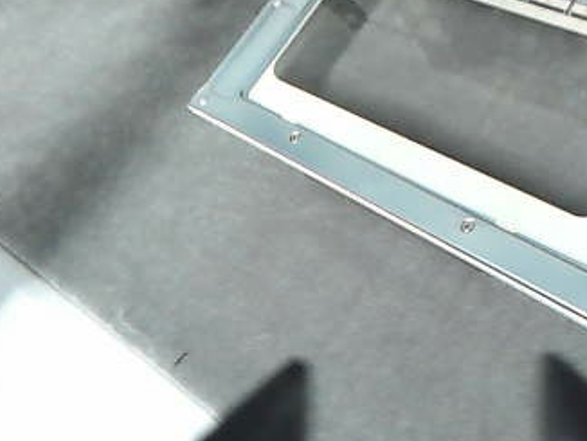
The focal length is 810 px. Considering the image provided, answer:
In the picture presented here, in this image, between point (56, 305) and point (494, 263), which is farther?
point (56, 305)

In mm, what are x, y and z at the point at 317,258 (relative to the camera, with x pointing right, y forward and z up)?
(14, 459, -21)

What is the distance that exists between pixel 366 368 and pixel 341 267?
61 mm

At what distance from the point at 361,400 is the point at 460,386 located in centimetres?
5.2

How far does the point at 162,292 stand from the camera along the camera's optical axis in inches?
19.75

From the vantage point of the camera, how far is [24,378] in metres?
0.522

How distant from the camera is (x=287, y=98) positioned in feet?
1.583

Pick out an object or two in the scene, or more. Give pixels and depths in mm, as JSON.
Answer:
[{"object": "door", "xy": [424, 200], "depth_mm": 406}]

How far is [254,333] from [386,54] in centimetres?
18.8

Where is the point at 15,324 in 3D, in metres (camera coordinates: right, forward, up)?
(-0.171, 0.547, -0.065)

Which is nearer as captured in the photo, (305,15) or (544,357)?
(544,357)

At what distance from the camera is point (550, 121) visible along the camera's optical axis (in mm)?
423

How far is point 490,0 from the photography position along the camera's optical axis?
459mm

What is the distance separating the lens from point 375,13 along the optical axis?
1.706 feet

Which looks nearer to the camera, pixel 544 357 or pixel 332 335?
pixel 544 357

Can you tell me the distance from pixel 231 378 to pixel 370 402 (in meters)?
0.085

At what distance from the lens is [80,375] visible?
50.2 centimetres

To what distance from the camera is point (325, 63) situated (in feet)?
1.715
